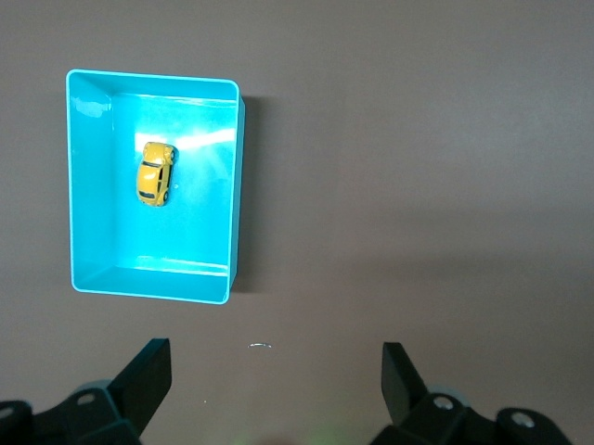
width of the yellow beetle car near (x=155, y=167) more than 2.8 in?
no
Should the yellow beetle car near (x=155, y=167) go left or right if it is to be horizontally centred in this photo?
right
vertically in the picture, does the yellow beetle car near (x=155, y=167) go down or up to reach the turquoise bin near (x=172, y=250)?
down
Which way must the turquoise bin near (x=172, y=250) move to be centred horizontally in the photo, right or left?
right
